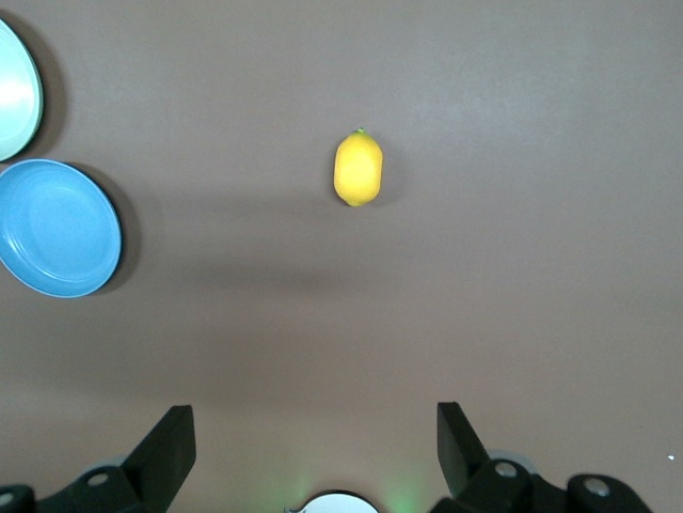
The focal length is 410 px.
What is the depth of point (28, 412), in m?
0.71
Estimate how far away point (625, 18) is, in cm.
45.9
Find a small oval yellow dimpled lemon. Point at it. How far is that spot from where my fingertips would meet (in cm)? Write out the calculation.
Where the fingertips would meet: at (317, 408), depth ≈ 16.4 cm
Small oval yellow dimpled lemon: at (359, 154), depth ≈ 46.8 cm
Ahead = object depth - fingertip depth = 46.8 - 16.4 = 30.4 cm
Right of the fingertips ≈ 2.8 cm
Down from the fingertips ≈ -17.7 cm
Total distance = √(ahead² + right² + down²) = √(30.4² + 2.8² + (-17.7)²) = 35.3 cm
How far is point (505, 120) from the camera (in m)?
0.50
